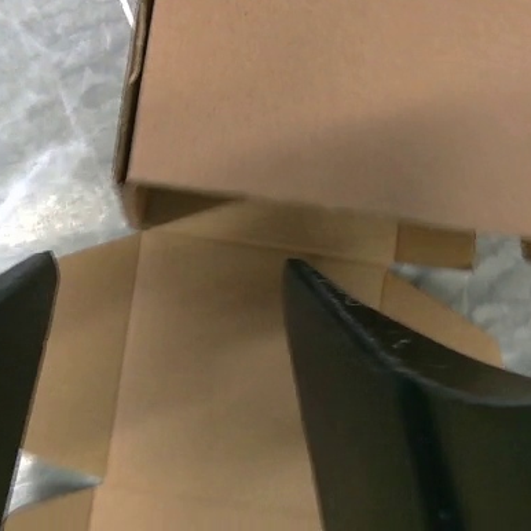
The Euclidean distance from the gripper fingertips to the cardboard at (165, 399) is 3 inches.
